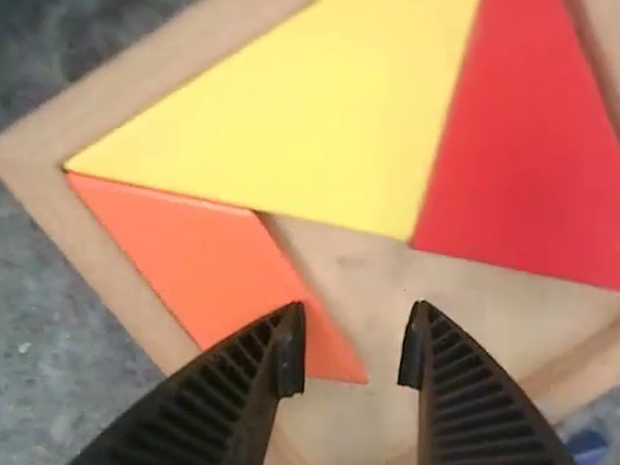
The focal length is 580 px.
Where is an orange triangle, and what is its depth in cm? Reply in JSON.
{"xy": [211, 261], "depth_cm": 11.6}
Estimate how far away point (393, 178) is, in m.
0.117
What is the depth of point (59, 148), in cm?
10.6
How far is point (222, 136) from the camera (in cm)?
11.0
